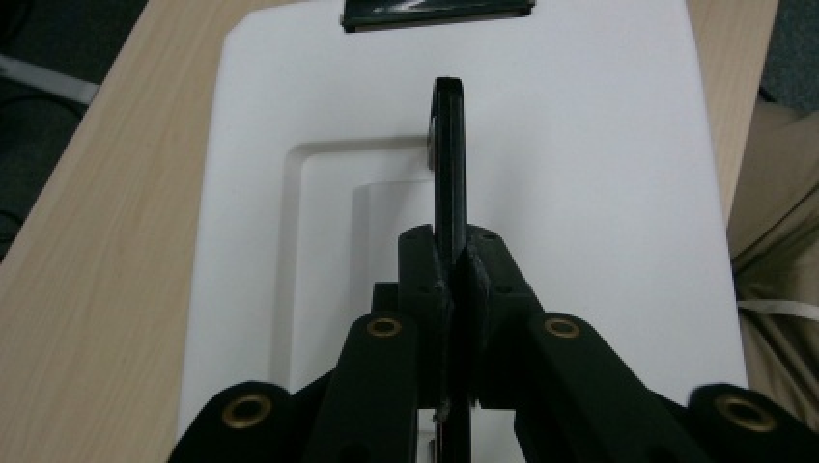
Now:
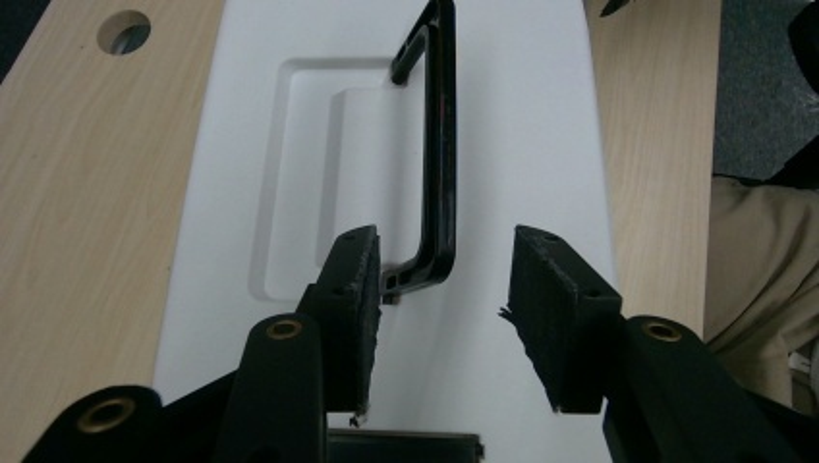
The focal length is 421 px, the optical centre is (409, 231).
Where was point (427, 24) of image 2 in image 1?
moved
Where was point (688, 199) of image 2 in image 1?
[731, 94]
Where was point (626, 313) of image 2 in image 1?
hidden
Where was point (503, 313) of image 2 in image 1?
hidden
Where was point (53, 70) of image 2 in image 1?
out of view
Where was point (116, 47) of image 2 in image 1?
out of view
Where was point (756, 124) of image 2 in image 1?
out of view
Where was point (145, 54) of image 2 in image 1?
out of view
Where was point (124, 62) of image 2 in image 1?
out of view
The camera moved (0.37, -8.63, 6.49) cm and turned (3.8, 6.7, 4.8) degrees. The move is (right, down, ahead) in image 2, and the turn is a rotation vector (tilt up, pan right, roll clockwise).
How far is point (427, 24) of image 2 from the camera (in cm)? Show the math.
Match in image 1: it moved, so can't triangulate
Estimated depth ≈ 14.8 cm
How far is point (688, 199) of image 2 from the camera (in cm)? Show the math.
Match in image 1: (731, 94)
Lens distortion: small
Without the rotation = (731, 94) rotated by (-3.8, -6.7, -4.8) degrees = (644, 111)
Shift in y = 111 − 199 = -88 px
Pixels from centre = 111 − 231 = -120 px
Depth = (focal length × move down − pixels from centre × move ahead) ÷ shift = (421 × (-8.63) − (-120) × 6.49) ÷ (-88) = (-3633.23 − (-778.8)) ÷ (-88) = -2854.43 ÷ (-88) = 32.4 cm
